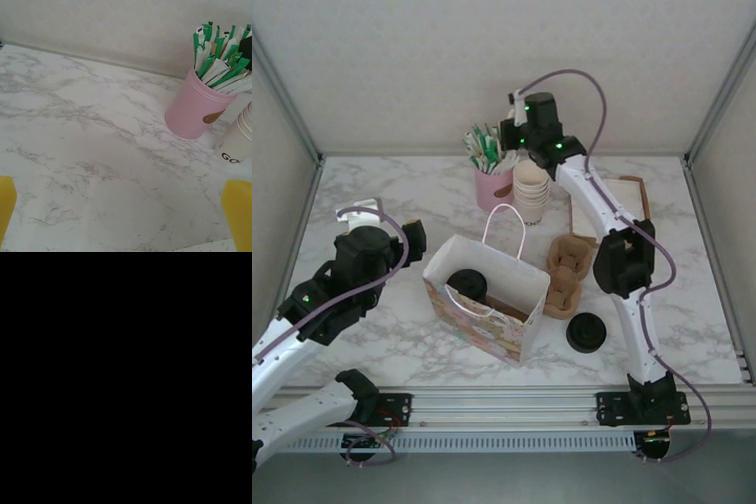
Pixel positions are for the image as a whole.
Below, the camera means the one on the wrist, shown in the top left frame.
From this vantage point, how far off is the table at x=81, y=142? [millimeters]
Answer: I'd say 439 mm.
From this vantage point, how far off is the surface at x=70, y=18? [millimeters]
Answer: I'd say 537 mm.
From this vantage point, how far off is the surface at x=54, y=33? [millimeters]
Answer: I'd say 576 mm.
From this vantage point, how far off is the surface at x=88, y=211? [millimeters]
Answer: I'd say 361 mm.
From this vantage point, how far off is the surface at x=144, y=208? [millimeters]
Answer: I'd say 385 mm.
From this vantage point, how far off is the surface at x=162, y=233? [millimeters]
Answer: I'd say 366 mm.
